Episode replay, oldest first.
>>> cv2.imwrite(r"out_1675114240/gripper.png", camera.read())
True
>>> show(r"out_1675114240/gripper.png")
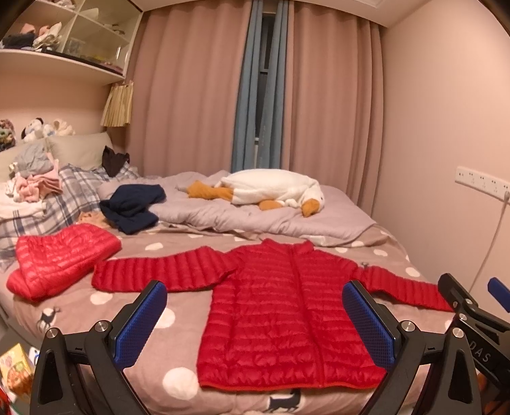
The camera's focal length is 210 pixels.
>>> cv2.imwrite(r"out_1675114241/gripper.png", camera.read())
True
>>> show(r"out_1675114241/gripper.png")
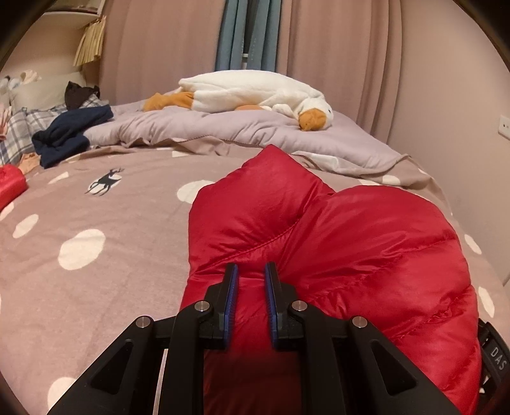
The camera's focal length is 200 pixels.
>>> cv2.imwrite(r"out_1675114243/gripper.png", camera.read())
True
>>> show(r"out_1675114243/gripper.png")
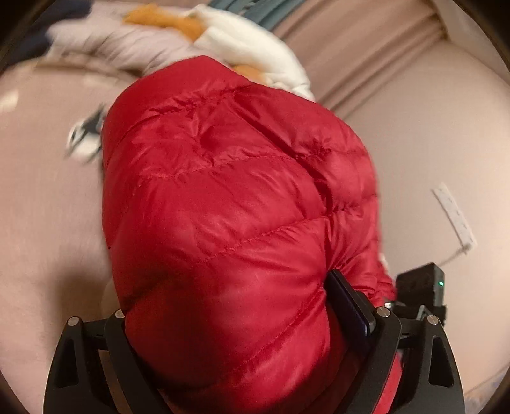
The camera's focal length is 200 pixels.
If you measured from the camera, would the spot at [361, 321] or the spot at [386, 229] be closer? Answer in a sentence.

That's the spot at [361, 321].

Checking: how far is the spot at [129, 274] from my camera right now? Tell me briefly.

Depth: 64 millimetres.

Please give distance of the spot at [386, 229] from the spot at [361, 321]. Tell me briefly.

1015 millimetres

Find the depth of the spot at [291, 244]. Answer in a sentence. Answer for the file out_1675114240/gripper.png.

I'd say 808 millimetres.

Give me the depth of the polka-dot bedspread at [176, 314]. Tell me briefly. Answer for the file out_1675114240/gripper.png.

Roughly 414 millimetres from the viewpoint.

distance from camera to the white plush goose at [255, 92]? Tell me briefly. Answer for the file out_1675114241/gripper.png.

Looks like 552 millimetres.

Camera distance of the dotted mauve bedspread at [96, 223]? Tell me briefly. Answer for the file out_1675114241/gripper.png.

Roughly 198 millimetres.

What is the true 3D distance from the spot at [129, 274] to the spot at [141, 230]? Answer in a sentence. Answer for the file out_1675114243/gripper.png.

I get 20 millimetres.

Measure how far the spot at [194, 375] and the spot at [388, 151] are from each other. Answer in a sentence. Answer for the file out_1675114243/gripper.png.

That's roughly 1237 millimetres.

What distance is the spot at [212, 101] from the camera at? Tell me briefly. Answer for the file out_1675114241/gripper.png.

Approximately 556 millimetres.

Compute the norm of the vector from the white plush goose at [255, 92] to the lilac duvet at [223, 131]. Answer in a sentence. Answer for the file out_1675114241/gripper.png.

I'd say 269 millimetres.

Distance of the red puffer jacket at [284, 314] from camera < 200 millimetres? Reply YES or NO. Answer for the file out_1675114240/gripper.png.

NO

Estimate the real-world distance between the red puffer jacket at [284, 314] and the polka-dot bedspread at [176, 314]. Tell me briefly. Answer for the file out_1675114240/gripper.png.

Roughly 249 millimetres in a straight line.

